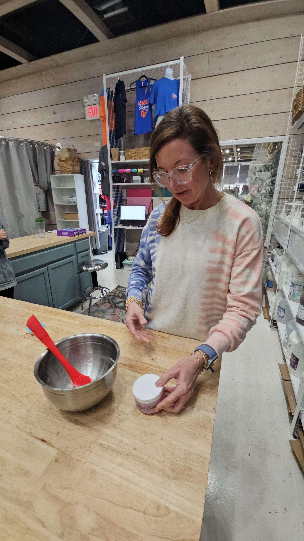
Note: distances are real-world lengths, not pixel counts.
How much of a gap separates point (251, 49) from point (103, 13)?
6.60 ft

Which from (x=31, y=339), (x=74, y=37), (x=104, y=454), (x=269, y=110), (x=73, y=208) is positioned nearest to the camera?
(x=104, y=454)

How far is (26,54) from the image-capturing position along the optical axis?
3975 millimetres

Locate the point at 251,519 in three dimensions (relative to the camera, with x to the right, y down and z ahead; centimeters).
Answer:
(47, 117, 107)

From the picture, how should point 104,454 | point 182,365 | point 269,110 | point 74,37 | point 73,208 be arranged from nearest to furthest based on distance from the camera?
point 104,454 → point 182,365 → point 269,110 → point 74,37 → point 73,208

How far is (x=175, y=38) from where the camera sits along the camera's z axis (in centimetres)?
318

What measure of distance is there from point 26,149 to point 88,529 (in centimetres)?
503

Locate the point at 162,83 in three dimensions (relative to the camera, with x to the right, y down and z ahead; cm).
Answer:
(14, -242, 297)

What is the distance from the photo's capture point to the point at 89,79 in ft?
12.7

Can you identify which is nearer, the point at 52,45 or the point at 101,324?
the point at 101,324

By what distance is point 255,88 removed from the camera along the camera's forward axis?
116 inches

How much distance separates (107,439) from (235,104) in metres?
3.84

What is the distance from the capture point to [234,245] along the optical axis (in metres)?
0.81

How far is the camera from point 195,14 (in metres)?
2.93

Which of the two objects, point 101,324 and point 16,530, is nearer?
point 16,530

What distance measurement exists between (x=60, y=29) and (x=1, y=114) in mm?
2433

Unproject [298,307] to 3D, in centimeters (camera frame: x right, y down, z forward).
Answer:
(97, 24, 150)

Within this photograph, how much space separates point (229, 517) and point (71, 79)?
5694 millimetres

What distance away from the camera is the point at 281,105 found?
2.90 m

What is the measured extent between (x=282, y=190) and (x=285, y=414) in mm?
2709

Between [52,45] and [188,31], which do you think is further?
[52,45]

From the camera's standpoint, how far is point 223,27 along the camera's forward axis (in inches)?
116

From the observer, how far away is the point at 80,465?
486mm
